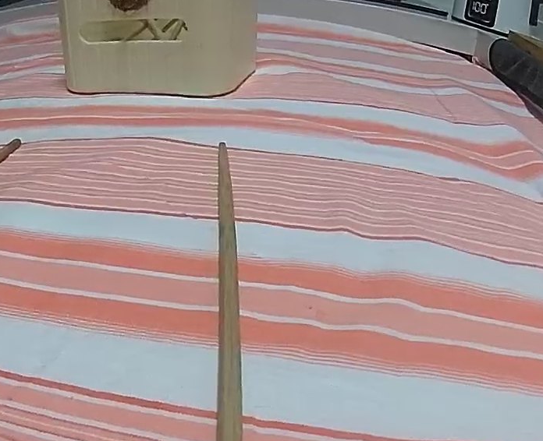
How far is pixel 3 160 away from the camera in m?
0.282

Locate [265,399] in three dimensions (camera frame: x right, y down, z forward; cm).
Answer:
(-0.1, 5.4, 13.9)

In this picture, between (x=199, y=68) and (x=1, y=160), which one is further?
(x=199, y=68)

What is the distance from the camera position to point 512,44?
53.6cm

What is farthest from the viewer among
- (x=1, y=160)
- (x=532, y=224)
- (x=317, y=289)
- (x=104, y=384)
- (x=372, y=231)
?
(x=1, y=160)

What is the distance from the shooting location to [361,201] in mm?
250

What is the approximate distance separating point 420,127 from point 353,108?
5.4 centimetres

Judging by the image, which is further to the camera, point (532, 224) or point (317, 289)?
point (532, 224)

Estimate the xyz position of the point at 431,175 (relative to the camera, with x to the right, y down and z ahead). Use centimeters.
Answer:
(9.8, -3.1, 28.6)

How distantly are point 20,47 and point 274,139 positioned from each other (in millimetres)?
538

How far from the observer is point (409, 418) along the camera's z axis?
0.446ft

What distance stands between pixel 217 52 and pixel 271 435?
0.321m

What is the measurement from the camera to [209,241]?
0.684 ft

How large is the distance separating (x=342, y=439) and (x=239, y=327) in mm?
56

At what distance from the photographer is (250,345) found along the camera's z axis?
158mm

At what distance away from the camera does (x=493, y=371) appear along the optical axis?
0.155 m

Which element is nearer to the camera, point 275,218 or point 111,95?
point 275,218

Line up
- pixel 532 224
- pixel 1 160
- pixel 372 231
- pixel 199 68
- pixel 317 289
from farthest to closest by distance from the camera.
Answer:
pixel 199 68
pixel 1 160
pixel 532 224
pixel 372 231
pixel 317 289

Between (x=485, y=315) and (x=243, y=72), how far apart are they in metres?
0.312

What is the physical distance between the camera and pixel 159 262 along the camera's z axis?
0.636 feet

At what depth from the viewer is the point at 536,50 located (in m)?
0.470

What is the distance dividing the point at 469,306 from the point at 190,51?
29.2 cm

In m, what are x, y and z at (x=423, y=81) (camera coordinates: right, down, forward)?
(0.163, -0.157, 0.488)
